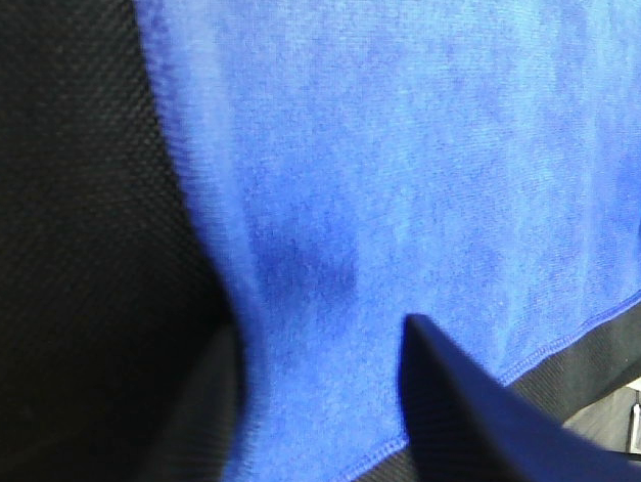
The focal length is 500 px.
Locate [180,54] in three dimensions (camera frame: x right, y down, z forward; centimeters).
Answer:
(-2.9, -3.8, 10.3)

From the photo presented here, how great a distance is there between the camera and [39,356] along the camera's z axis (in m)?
0.097

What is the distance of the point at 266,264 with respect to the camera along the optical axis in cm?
12.6

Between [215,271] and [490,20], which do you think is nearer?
[215,271]

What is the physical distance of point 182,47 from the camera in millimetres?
103

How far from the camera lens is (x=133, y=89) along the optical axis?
9.9 cm

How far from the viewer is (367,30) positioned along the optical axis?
13.3 centimetres

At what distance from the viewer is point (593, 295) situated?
0.840 ft

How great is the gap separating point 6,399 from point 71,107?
0.181 feet

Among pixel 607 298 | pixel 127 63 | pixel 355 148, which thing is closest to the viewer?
pixel 127 63

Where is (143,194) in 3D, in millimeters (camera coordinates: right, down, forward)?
(-36, -10, 104)

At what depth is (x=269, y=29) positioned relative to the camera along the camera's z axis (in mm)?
115

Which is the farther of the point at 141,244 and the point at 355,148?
the point at 355,148

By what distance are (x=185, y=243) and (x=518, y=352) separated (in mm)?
162

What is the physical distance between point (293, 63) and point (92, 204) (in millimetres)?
57

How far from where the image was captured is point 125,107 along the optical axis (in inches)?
3.87

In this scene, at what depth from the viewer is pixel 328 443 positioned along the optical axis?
0.501 ft

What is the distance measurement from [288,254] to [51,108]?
6.3 cm

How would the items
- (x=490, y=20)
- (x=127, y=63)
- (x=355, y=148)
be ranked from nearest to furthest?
(x=127, y=63)
(x=355, y=148)
(x=490, y=20)

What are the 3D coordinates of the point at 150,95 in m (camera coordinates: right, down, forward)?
(-0.034, -0.029, 0.101)

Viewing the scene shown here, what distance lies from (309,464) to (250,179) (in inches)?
3.35

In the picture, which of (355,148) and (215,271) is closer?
(215,271)

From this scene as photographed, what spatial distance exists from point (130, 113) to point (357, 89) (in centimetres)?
6.1
